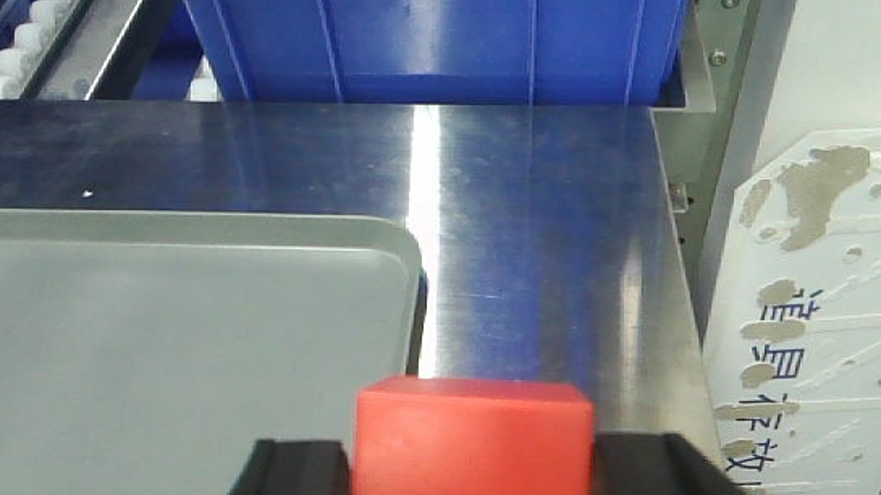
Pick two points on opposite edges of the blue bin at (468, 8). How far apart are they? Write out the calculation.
Actual size ≈ 31.8 cm
Endpoints: (189, 8), (684, 8)
Size in the image = 684 - 189 = 495 px
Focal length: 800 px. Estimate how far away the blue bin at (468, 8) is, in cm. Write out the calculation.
Distance from the camera = focal length * actual size / size in the image = 800 * 31.8 / 495 = 51.4 cm
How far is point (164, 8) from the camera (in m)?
0.705
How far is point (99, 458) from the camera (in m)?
0.342
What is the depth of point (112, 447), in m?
0.346
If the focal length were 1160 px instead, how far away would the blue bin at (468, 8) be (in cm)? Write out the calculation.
Distance from the camera = focal length * actual size / size in the image = 1160 * 31.8 / 495 = 74.5 cm
